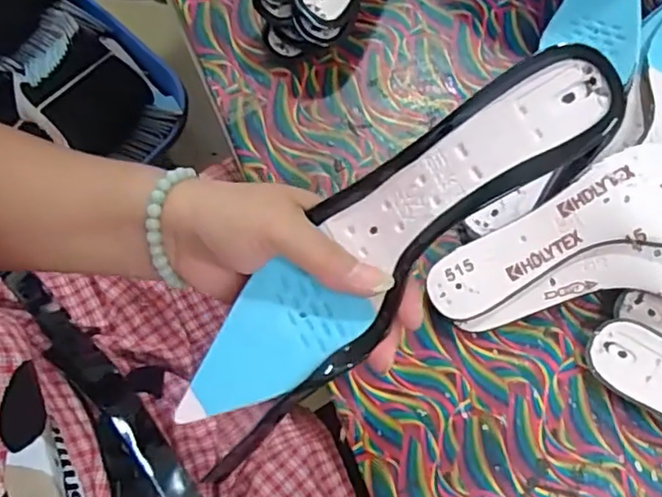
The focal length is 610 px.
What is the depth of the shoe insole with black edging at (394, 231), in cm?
30.3
